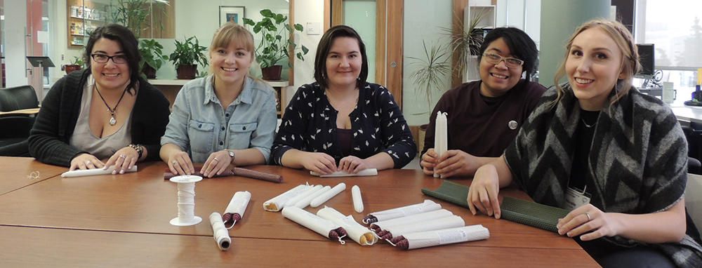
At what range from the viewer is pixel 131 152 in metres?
2.14

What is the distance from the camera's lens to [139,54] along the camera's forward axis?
247 cm

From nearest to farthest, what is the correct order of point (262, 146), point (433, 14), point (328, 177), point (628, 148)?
point (628, 148), point (328, 177), point (262, 146), point (433, 14)

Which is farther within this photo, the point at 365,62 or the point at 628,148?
the point at 365,62

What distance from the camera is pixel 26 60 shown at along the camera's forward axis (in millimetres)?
7059

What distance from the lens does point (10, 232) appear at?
131 cm

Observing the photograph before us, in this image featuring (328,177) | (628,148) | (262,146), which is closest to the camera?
(628,148)

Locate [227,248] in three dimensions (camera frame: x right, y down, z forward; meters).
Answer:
(-0.28, 0.26, 1.20)

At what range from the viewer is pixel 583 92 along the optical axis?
62.2 inches

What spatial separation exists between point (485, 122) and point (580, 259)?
1.24m

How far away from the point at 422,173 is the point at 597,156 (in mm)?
665

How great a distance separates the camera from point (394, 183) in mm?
1897

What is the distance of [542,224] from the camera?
1.36 metres

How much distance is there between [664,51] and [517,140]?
14.2ft

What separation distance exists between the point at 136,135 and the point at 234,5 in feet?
13.4

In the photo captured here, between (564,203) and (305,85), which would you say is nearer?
(564,203)

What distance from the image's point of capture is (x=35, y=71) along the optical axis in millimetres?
6367

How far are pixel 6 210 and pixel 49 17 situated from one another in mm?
6229

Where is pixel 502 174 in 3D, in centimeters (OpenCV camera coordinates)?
(52, 14, 182)

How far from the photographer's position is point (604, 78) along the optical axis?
5.06ft

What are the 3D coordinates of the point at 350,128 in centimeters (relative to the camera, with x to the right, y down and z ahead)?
(0, -3, 240)

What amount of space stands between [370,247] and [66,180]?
1.26m

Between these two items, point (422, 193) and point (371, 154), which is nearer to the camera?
point (422, 193)
